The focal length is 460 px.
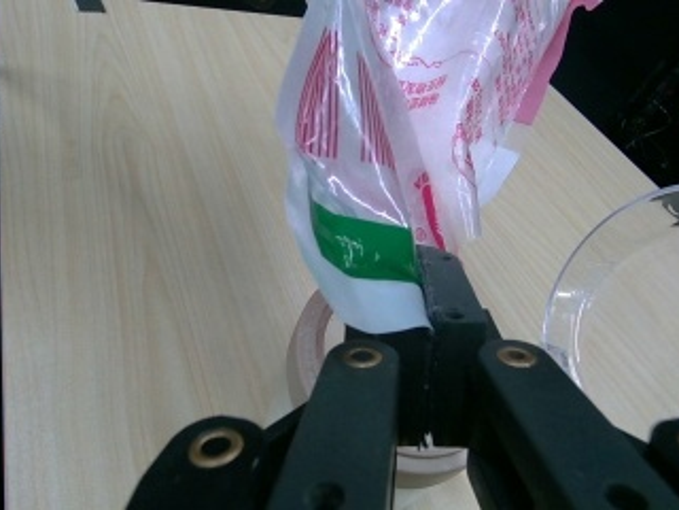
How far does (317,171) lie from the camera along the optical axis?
0.098 metres

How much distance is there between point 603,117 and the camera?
1489mm

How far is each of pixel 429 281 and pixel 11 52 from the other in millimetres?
399

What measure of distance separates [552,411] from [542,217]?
37.6 centimetres

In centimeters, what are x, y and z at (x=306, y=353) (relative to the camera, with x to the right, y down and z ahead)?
(-1.0, 3.2, 15.1)

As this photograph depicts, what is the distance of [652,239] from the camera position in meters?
0.145

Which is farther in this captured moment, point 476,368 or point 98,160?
point 98,160

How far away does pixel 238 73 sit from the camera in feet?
1.361

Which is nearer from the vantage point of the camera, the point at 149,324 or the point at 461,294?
the point at 461,294

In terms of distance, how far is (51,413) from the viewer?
20.8 centimetres

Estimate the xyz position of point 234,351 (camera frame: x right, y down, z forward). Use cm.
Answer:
(-5.5, 5.1, 24.7)

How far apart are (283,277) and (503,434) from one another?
0.230 m

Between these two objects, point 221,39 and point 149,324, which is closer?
point 149,324

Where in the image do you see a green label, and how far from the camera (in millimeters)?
[361,247], 101 millimeters

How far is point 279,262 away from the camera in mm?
292

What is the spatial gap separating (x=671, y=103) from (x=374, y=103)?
6.914 feet

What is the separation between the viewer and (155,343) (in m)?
0.239

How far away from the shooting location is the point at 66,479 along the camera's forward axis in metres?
0.193
